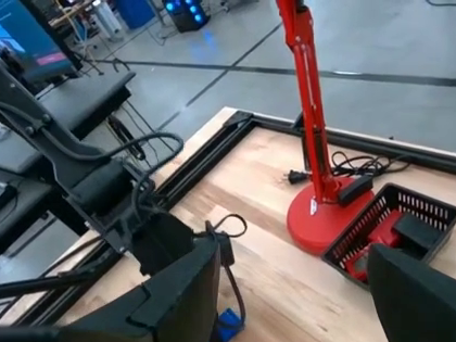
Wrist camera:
In the approach direction, what's the distance between the fingertips and the black basket at x=395, y=199 in centimetres?
38.8 centimeters
am i left of the black basket at x=395, y=199
(Y/N)
Y
